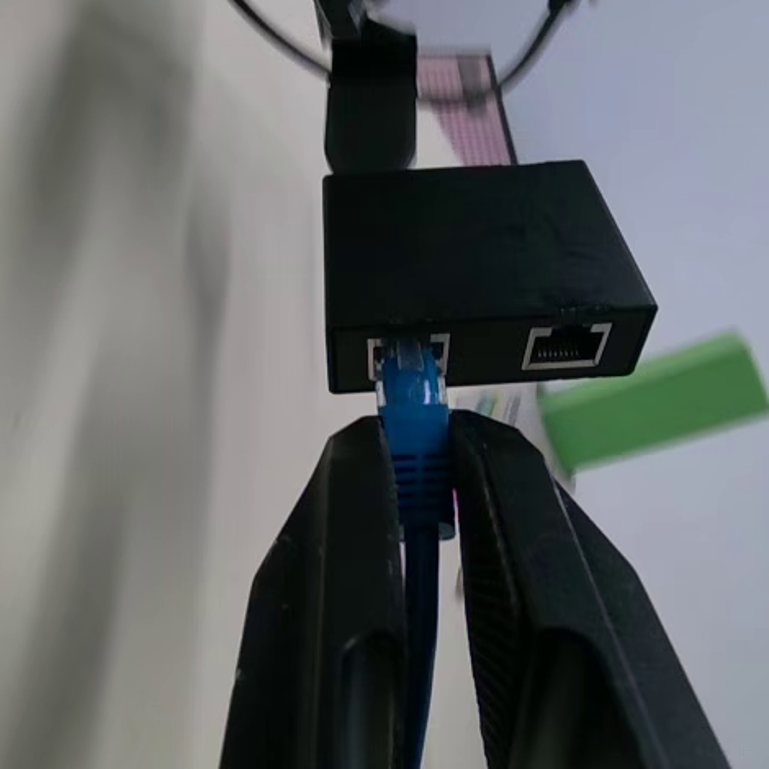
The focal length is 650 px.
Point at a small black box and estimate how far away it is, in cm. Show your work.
Location: (508, 262)
Opposite edges: (327, 284), (637, 267)
Apparent size = √((637 - 327)² + (284 - 267)²) = 310 px
Physical size ≈ 5.8 cm
Depth = focal length × physical size / apparent size = 650 × 5.8 / 310 = 12.2 cm
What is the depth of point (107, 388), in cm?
19.4
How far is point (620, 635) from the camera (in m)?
0.060
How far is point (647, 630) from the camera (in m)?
0.061
